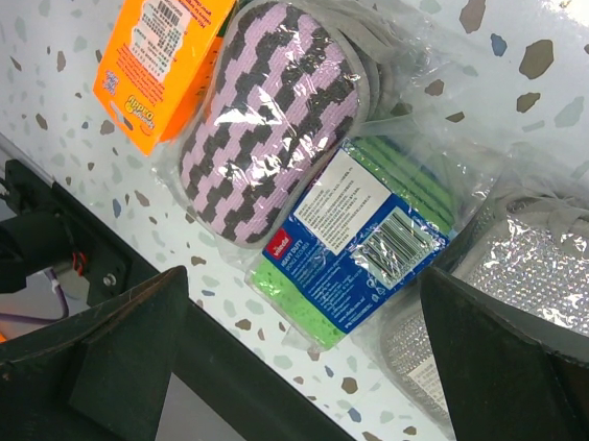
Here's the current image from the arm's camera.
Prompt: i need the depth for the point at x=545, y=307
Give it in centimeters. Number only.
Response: 19

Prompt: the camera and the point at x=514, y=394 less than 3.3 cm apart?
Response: no

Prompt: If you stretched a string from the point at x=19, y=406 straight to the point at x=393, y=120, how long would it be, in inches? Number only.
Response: 8

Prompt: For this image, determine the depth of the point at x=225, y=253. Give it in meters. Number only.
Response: 0.37

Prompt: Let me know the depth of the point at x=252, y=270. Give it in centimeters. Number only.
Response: 27

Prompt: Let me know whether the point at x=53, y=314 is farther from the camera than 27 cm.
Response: yes

